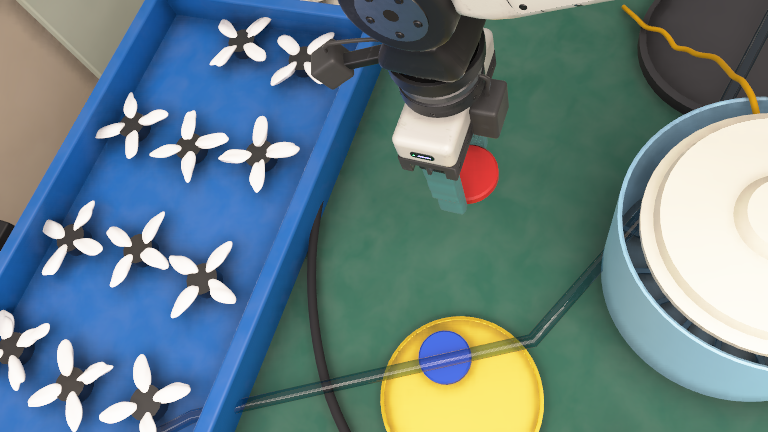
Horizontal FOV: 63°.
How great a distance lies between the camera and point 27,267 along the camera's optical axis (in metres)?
0.868

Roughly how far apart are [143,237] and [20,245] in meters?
0.173

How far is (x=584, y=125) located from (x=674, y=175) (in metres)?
0.260

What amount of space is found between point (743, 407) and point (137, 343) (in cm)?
70.2

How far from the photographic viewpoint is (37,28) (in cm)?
126.8

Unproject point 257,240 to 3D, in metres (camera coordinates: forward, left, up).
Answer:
(0.825, 0.167, -0.032)

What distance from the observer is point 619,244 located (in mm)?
572

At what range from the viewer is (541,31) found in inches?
34.18

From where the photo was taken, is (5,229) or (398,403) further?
(5,229)

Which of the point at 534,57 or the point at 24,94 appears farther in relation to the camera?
the point at 24,94

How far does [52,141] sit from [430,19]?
126.9 cm

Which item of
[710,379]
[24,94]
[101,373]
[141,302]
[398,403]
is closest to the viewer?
[710,379]

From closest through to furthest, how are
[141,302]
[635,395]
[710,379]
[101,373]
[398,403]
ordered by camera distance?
[710,379] < [635,395] < [398,403] < [101,373] < [141,302]

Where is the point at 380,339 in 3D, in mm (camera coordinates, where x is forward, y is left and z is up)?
(744, 4, -147)

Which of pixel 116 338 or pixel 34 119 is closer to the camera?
pixel 116 338

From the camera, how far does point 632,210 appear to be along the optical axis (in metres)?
0.732

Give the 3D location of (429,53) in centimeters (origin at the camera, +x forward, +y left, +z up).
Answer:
(37.9, -2.8, 9.8)

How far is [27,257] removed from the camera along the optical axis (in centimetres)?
86.4

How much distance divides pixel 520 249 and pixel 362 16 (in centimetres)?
45.5

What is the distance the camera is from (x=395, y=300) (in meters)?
0.759

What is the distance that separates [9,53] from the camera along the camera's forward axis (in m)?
1.225

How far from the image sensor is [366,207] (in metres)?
0.818

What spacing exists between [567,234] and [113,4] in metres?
1.114
